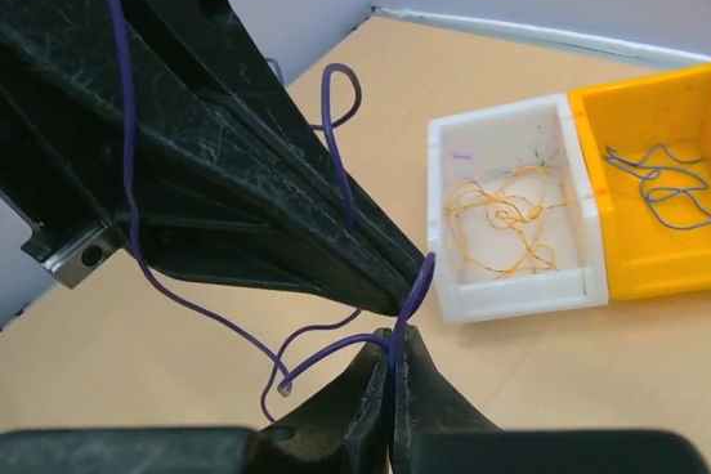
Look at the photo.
Q1. Could you tell me whether the white bin at 479,146 would fit into a gap 10 inches wide?
A: No
B: Yes
A1. B

